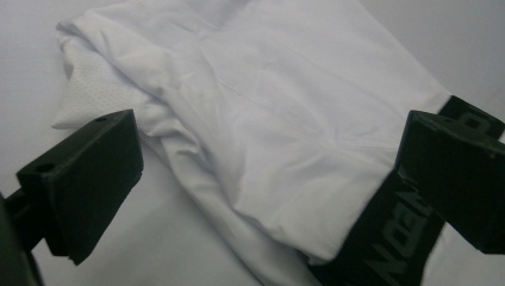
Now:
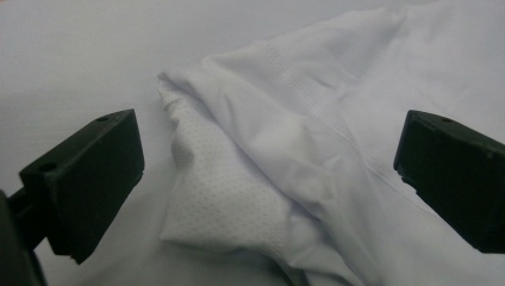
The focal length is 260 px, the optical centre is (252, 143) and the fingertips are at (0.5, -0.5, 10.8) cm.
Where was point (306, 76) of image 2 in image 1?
[171, 23]
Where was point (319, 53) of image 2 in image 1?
[181, 7]
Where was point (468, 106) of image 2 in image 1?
[302, 42]
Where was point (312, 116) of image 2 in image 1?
[175, 49]
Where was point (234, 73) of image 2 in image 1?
[110, 19]
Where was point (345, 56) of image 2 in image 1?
[205, 10]
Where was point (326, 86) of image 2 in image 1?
[188, 30]
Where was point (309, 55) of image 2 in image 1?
[172, 9]
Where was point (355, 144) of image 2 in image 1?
[207, 65]
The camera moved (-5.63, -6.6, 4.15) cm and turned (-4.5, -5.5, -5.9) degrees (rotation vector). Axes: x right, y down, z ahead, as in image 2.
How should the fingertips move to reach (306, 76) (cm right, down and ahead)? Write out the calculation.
Match in image 1: (171, 23)
Lens distortion: small
Corrected for the turn = (171, 23) rotated by (4.5, 5.5, 5.9) degrees = (209, -6)
Parallax in x = 209 - 306 = -97 px
Pixels from centre = 209 - 252 = -43 px
Depth = (focal length · move right - pixels from centre · move ahead) / parallax = (260 · (-5.63) - (-43) · 4.15) / (-97) = (-1463.8 - (-178.45)) / (-97) = -1285.35 / (-97) = 13.3 cm
Right of the camera = (x - centre x) · depth / focal length = (306 - 252) · 13.3 / 260 = 2.8 cm
Down from the camera = (y - centre y) · depth / focal length = (76 - 143) · 13.3 / 260 = -3.4 cm
Offset = (right, down, depth) - fingertips = (2.8, -3.4, 13.3) - (0.5, -0.5, 10.8) = (2.3, -2.9, 2.5) cm
Between the fingers? no
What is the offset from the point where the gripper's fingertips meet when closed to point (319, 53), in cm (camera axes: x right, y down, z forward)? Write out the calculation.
Match in image 1: (181, 7)
Lens distortion: small
Corrected for the turn = (181, 7) rotated by (4.5, 5.5, 5.9) degrees = (220, -23)
Parallax in x = 220 - 319 = -99 px
Pixels from centre = 220 - 252 = -32 px
Depth = (focal length · move right - pixels from centre · move ahead) / parallax = (260 · (-5.63) - (-32) · 4.15) / (-99) = (-1463.8 - (-132.8)) / (-99) = -1331 / (-99) = 13.4 cm
Right of the camera = (x - centre x) · depth / focal length = (319 - 252) · 13.4 / 260 = 3.5 cm
Down from the camera = (y - centre y) · depth / focal length = (53 - 143) · 13.4 / 260 = -4.6 cm
Offset = (right, down, depth) - fingertips = (3.5, -4.6, 13.4) - (0.5, -0.5, 10.8) = (3.0, -4.1, 2.6) cm
Between the fingers? no
